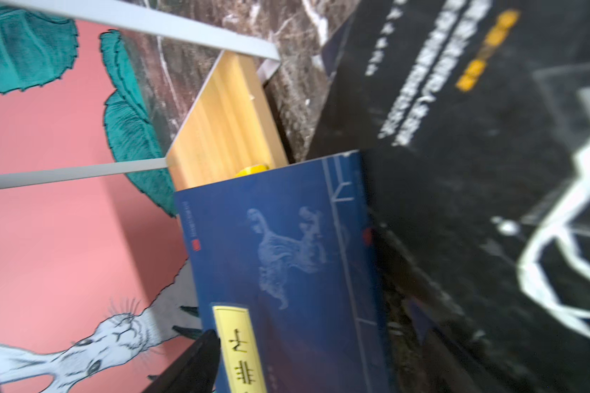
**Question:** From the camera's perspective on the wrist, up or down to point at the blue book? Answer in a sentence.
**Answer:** Pointing the TCP at the blue book means moving it in the image up.

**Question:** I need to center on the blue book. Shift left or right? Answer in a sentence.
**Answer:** Relative to the end effector, the blue book falls on the left.

